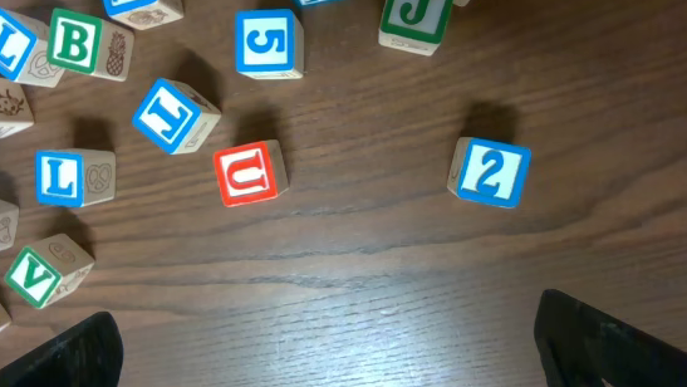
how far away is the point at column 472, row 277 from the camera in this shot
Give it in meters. 0.240m
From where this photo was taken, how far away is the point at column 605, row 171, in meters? 0.226m
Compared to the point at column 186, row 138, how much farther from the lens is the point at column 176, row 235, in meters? 0.037m
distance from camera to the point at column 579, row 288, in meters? 0.236m
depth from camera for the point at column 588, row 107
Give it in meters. 0.222m
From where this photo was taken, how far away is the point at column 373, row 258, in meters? 0.243m
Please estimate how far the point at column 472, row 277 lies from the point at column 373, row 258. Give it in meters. 0.058m
